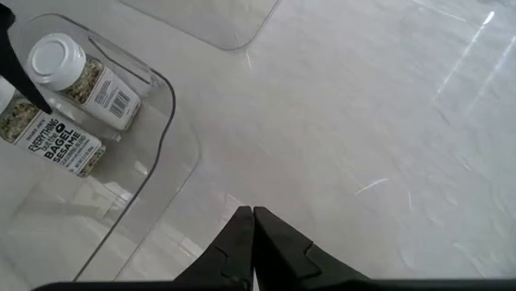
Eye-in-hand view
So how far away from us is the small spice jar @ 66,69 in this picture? 23.4 centimeters
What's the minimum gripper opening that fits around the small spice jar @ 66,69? 4.1 centimeters
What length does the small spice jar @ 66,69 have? 11.0 centimeters
